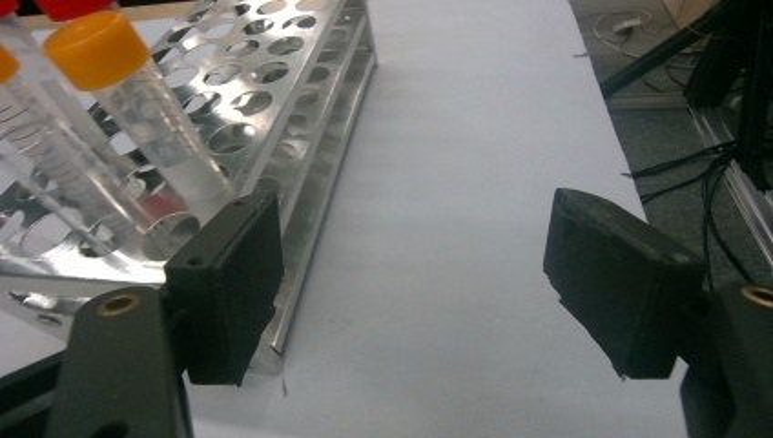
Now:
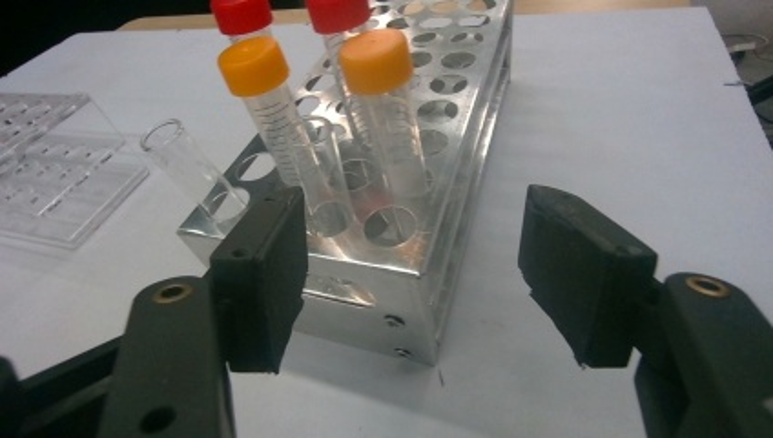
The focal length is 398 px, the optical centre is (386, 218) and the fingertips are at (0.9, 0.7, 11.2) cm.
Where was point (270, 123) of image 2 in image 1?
[11, 131]
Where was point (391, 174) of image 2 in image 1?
[169, 176]
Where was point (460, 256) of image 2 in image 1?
[306, 253]
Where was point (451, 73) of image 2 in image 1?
[275, 61]
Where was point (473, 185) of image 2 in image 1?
[319, 177]
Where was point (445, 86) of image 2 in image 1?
[268, 75]
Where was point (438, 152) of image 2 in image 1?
[244, 146]
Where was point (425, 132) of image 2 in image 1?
[233, 126]
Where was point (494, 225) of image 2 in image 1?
[349, 216]
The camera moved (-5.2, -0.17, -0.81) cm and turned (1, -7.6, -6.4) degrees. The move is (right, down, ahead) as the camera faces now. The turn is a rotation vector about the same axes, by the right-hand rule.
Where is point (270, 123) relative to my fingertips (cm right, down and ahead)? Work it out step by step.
Same point in image 1: (11, 131)
Lens distortion: small
Without the rotation = (11, 131) rotated by (-1, 7.6, 6.4) degrees = (111, 113)
Parallax in x = 111 − 270 = -159 px
Pixels from centre = 111 − 386 = -275 px
Depth = (focal length × move right − pixels from centre × move ahead) / parallax = (398 × (-5.2) − (-275) × (-0.81)) / (-159) = (-2069.6 − 222.75) / (-159) = -2292.35 / (-159) = 14.4 cm
Right of the camera = (x − centre x) × depth / focal length = (270 − 386) × 14.4 / 398 = -4.2 cm
Down from the camera = (y − centre y) × depth / focal length = (123 − 218) × 14.4 / 398 = -3.4 cm
From the fingertips = (right, down, depth) − fingertips = (-4.2, -3.4, 14.4) − (0.9, 0.7, 11.2) = (-5.1, -4.1, 3.2) cm
Between the fingers? no
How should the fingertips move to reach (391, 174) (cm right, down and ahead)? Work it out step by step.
Same point in image 1: (169, 176)
Lens distortion: small
Without the rotation = (169, 176) rotated by (-1, 7.6, 6.4) degrees = (239, 166)
Parallax in x = 239 − 391 = -152 px
Pixels from centre = 239 − 386 = -147 px
Depth = (focal length × move right − pixels from centre × move ahead) / parallax = (398 × (-5.2) − (-147) × (-0.81)) / (-152) = (-2069.6 − 119.07) / (-152) = -2188.67 / (-152) = 14.4 cm
Right of the camera = (x − centre x) × depth / focal length = (391 − 386) × 14.4 / 398 = 0.2 cm
Down from the camera = (y − centre y) × depth / focal length = (174 − 218) × 14.4 / 398 = -1.6 cm
From the fingertips = (right, down, depth) − fingertips = (0.2, -1.6, 14.4) − (0.9, 0.7, 11.2) = (-0.7, -2.3, 3.2) cm
Between the fingers? no
